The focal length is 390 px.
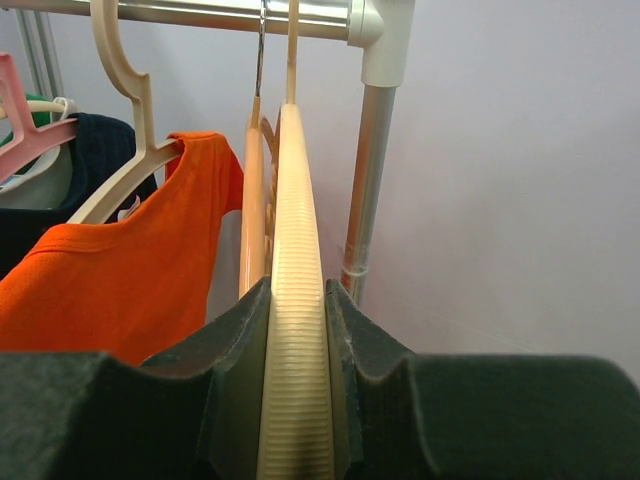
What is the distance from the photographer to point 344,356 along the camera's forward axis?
7.8 cm

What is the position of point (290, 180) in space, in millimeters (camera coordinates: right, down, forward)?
(-11, -23, 158)

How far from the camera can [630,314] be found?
1.232 feet

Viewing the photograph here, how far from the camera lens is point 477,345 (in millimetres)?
470

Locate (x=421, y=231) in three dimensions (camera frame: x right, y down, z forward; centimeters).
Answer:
(12.0, -0.7, 44.9)

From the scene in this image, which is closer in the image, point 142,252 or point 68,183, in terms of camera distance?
point 142,252

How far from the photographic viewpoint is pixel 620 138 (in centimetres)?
32.8

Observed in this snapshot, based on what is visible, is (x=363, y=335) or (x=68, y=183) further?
(x=68, y=183)

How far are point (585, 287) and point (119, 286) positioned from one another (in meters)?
0.417

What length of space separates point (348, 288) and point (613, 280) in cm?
26.1

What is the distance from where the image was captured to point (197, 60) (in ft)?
1.660

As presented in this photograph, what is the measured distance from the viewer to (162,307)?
0.962 ft

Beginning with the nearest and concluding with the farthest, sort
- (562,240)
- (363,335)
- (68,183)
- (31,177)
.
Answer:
(363,335)
(31,177)
(68,183)
(562,240)

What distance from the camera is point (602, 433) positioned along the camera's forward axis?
30mm

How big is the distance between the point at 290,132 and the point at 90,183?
21.0 cm

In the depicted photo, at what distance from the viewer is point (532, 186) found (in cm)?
37.5

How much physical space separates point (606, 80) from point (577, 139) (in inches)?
1.96
